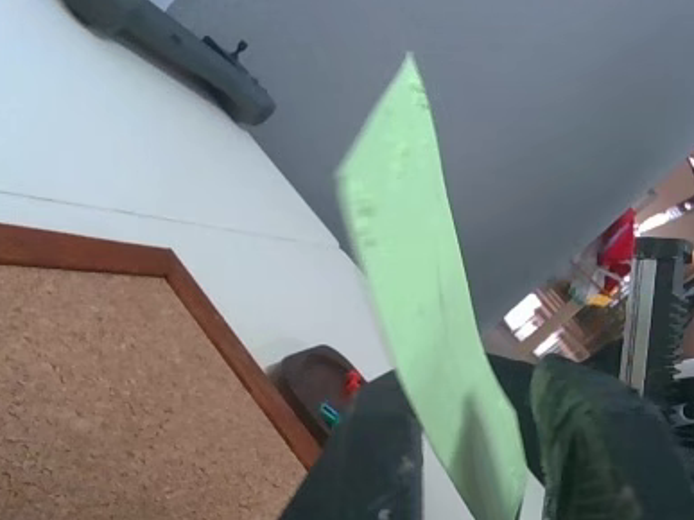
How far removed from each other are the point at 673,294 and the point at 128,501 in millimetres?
161

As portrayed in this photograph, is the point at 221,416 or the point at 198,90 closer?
the point at 221,416

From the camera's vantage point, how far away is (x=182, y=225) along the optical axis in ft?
1.365

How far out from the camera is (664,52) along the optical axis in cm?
86.1

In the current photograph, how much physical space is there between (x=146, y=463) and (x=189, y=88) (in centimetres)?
51.3

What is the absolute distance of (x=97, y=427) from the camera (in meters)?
0.213

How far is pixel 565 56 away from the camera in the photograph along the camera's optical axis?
0.851 m

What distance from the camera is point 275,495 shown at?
250 mm

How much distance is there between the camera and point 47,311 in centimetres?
24.0

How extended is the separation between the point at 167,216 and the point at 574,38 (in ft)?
2.036

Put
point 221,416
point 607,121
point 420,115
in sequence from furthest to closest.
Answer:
point 607,121, point 221,416, point 420,115

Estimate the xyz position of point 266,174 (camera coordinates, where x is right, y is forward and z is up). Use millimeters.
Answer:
(-70, 654, 75)

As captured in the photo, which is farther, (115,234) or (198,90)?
(198,90)

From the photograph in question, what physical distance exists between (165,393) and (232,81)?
49.0cm

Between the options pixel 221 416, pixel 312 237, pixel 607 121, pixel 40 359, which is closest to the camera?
pixel 40 359

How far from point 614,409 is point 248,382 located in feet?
0.779

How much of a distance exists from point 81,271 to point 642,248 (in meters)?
0.201

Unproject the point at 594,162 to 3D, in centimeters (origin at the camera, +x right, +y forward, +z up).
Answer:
(33.0, 91.7, 13.0)

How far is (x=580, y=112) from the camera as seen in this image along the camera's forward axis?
0.881 metres

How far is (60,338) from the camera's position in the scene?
0.234m

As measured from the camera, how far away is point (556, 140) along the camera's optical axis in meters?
0.893

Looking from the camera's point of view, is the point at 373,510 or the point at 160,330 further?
the point at 160,330

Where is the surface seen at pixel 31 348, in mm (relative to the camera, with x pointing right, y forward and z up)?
(-94, 219, -27)
